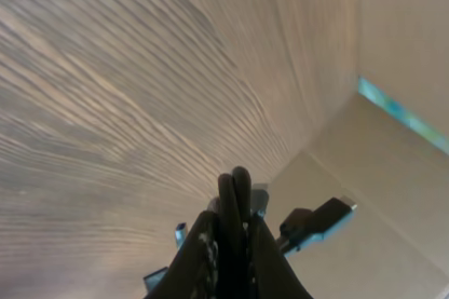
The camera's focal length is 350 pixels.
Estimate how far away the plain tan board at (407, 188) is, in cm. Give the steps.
Actual size ≈ 19.9 cm
Endpoints: (384, 216), (440, 152)
Size in the image = √((440 - 384)² + (216 - 152)²) = 85 px
Distance = focal length · actual size / size in the image = 350 · 19.9 / 85 = 81.9 cm
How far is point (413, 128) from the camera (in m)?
0.856
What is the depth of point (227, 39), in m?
0.427
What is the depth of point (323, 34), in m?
0.596
